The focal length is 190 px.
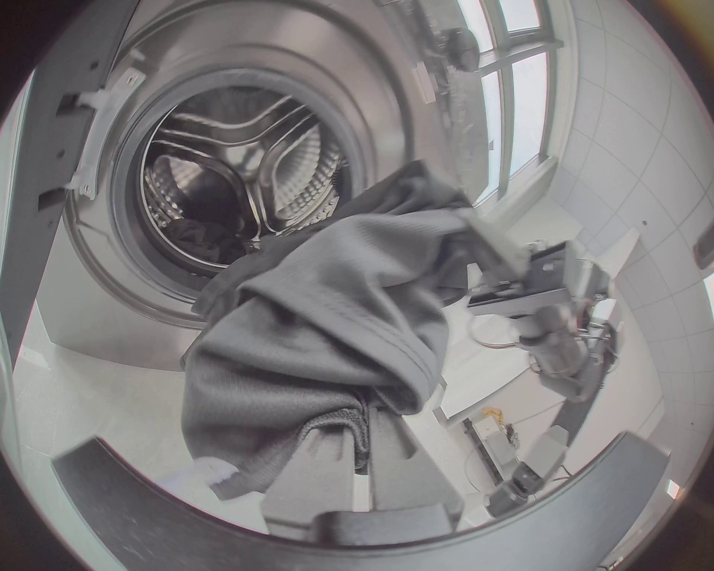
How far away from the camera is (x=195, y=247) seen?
298 mm

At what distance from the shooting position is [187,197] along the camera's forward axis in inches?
13.68

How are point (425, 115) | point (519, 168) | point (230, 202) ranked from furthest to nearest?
point (519, 168) → point (230, 202) → point (425, 115)

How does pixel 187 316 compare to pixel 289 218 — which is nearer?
pixel 187 316

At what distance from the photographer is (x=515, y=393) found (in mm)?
1664

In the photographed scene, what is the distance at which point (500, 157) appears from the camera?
134.3 centimetres

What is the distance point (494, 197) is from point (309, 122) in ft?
7.526

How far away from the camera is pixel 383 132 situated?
190 mm

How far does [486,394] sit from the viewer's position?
1321mm

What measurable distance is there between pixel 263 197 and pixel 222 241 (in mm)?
160

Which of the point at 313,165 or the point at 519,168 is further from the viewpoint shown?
the point at 519,168

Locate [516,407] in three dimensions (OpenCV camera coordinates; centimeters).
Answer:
(188.8, 144.9, 162.5)

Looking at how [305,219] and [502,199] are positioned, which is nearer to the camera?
[305,219]

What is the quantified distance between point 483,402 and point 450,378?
99.0 centimetres

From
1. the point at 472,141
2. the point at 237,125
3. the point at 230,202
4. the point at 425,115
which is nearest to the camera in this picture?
the point at 425,115

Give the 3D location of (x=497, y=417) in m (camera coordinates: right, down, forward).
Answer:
(1.674, 1.587, 1.697)

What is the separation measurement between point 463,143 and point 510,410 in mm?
2793

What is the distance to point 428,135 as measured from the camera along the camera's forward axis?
20.3 cm

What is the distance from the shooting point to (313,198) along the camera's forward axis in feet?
1.766

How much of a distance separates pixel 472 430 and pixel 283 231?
280.9 cm

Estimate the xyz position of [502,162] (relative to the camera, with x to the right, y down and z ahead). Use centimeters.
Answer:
(141.0, -119.4, 139.3)

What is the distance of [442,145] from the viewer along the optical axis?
220 millimetres

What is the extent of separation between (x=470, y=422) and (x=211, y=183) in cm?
298.5
